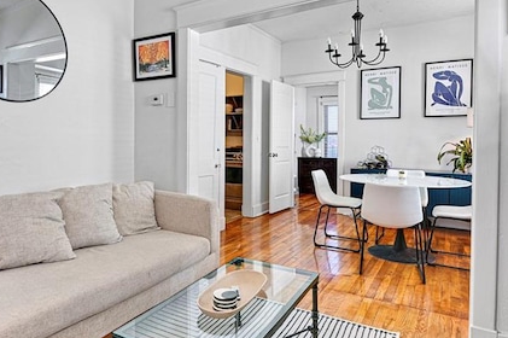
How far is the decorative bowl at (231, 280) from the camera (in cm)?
179.6
